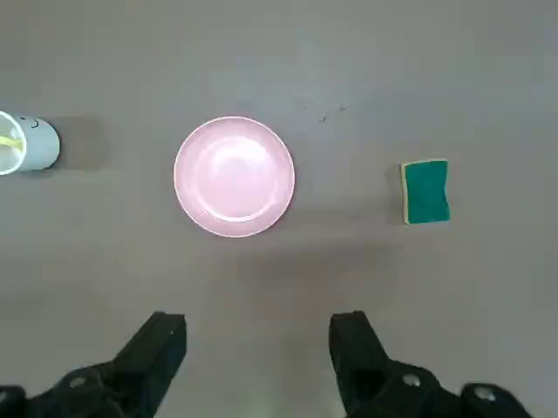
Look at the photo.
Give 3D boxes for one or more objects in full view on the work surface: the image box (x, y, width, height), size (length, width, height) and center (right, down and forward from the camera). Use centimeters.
1. pink plate: [174, 117, 121, 120], [19.4, 19.4, 1.8], [-7.4, -5.1, 56.9] cm

